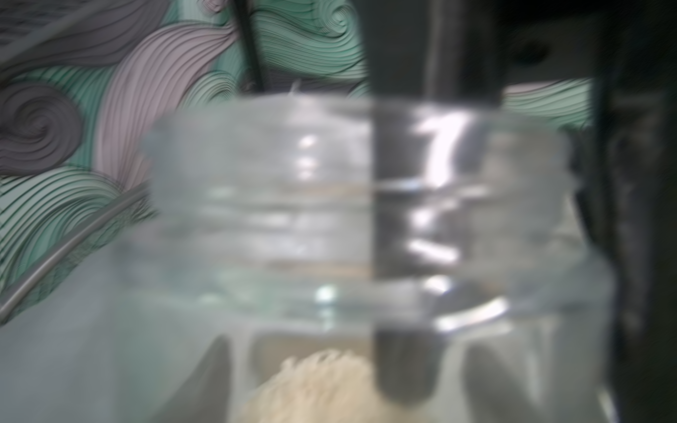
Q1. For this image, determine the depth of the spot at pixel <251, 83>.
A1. 71.9 centimetres

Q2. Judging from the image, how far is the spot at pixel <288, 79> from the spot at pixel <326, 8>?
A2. 18.7 centimetres

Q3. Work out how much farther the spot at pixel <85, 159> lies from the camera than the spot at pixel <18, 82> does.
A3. 7.8 centimetres

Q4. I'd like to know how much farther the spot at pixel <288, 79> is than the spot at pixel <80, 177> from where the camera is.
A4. 33.8 centimetres

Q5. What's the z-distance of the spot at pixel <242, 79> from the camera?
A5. 68.4 centimetres

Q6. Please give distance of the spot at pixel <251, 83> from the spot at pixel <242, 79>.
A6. 3.7 centimetres

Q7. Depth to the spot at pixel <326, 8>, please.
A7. 58.1 centimetres

